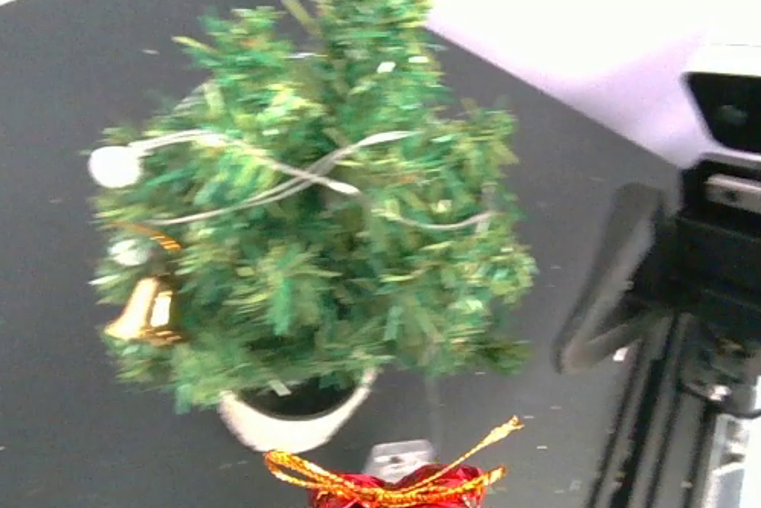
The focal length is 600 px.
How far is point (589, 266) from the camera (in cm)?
60.2
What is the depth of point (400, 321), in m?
0.25
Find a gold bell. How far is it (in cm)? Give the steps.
Position in the image: (144, 321)
Edges: (143, 278), (143, 340)
Size in pixels = 340 − 278 = 62 px
Physical size ≈ 2.8 cm
Distance = focal length × physical size / size in pixels = 600 × 2.8 / 62 = 27.1 cm
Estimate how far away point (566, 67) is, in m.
0.81
